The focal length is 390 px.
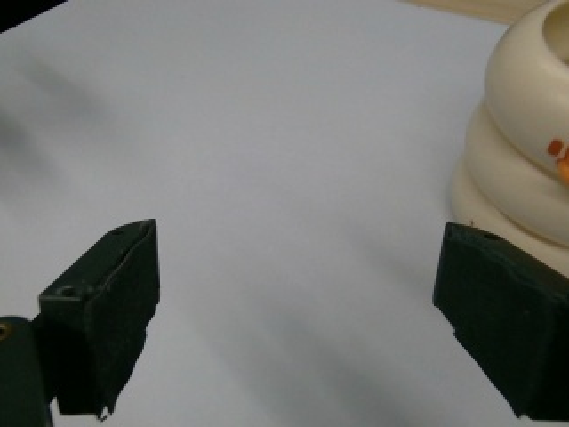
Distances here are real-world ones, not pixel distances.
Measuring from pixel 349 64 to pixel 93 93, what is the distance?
0.232 m

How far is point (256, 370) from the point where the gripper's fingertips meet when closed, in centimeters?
9.5

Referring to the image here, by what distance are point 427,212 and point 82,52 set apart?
38.4 centimetres

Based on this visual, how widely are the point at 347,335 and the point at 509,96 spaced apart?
0.390ft

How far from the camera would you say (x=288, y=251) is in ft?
0.709

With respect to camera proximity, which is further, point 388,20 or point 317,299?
point 388,20

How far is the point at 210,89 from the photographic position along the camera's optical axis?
32.4 cm

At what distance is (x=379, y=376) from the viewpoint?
0.172 m

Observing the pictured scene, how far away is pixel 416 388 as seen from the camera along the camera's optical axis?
167mm

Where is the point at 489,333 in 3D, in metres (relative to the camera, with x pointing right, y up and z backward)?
(0.043, -0.025, -0.083)

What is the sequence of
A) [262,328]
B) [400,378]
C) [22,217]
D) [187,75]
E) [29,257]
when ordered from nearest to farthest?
1. [400,378]
2. [262,328]
3. [29,257]
4. [22,217]
5. [187,75]

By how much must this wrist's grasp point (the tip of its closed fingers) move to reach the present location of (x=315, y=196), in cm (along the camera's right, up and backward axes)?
(1.7, 1.7, -12.6)

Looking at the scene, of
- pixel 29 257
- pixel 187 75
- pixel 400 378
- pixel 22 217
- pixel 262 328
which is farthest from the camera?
pixel 187 75

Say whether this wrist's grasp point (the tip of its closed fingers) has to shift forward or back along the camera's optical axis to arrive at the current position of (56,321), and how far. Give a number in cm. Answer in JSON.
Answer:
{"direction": "back", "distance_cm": 5.1}

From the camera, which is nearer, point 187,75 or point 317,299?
point 317,299

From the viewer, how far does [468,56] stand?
0.307 m

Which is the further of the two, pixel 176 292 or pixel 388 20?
pixel 388 20

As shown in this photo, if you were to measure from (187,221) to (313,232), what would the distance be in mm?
79

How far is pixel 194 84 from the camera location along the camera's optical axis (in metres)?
0.333

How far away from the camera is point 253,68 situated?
33.6cm

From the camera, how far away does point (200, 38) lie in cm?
38.1

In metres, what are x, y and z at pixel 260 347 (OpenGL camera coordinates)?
(-0.012, -0.064, -0.185)

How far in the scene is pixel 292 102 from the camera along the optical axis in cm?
29.9

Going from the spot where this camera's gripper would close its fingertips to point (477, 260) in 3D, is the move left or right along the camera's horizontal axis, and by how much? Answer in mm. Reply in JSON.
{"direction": "right", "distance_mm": 41}

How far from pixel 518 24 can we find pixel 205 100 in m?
0.223

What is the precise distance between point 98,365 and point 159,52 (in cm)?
37.4

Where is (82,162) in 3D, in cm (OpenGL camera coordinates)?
(-15.6, 3.9, -28.8)
